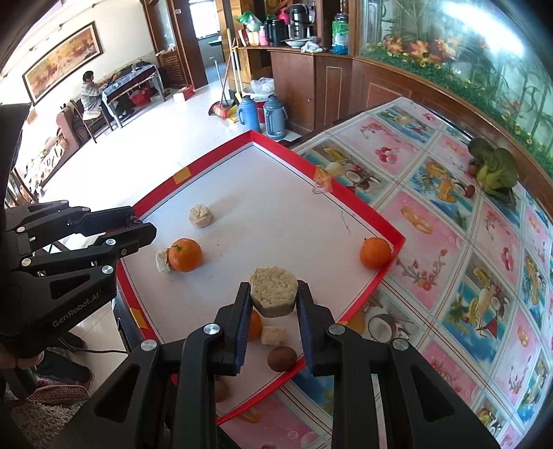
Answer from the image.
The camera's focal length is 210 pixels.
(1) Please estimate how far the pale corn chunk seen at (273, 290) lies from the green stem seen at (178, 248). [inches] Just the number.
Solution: 5.0
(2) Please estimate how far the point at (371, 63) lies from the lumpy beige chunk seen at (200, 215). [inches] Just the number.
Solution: 53.3
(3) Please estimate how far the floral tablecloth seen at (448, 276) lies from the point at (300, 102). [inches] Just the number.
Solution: 60.8
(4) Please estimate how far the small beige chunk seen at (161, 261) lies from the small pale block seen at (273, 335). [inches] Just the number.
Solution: 5.2
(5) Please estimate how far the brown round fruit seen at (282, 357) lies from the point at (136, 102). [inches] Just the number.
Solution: 165.7
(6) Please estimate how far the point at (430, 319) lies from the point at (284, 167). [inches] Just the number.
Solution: 10.5
